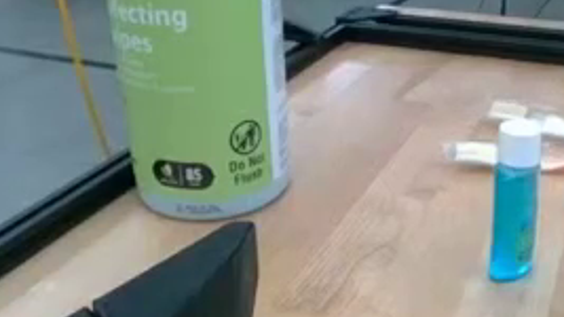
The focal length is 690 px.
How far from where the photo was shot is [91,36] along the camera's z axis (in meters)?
3.79

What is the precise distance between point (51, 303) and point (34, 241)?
59mm

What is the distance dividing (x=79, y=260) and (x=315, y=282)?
0.477 feet

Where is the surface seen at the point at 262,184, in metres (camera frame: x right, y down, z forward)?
(-0.011, 0.017, 0.464)

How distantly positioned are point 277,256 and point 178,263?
1.092ft

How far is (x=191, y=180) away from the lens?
0.45m

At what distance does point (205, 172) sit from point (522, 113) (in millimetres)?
303

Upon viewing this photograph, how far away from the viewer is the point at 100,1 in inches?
175.76

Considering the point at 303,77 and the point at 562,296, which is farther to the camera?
the point at 303,77

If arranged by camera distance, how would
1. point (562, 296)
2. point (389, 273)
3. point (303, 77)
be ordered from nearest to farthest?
point (562, 296)
point (389, 273)
point (303, 77)

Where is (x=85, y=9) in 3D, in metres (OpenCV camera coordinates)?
(-1.184, -0.915, 4.314)

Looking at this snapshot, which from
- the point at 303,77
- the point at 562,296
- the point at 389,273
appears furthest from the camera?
the point at 303,77

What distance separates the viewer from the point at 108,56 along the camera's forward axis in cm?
353.9

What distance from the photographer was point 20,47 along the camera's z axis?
3.71 meters

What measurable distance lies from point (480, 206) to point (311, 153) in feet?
0.48

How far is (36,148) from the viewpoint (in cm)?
261.4

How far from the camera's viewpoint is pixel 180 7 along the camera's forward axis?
15.65 inches

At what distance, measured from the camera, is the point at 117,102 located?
9.742ft

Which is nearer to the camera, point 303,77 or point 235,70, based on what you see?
point 235,70

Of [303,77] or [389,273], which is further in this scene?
[303,77]

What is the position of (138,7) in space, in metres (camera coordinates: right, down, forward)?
(-0.082, -0.088, 0.405)

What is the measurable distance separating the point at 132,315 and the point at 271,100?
37.6cm

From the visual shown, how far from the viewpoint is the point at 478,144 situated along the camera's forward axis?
1.752 ft
